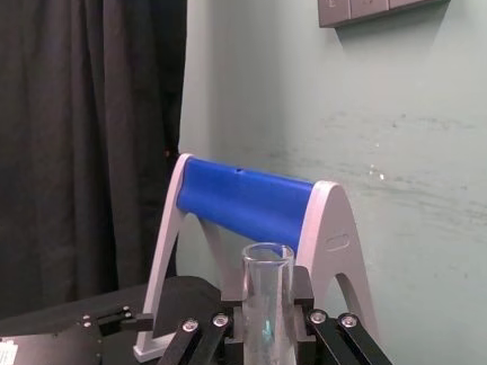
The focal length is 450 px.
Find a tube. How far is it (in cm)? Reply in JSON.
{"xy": [275, 303], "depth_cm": 15.1}
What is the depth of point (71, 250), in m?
1.146
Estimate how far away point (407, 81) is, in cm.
75.9
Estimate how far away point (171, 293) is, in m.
0.808
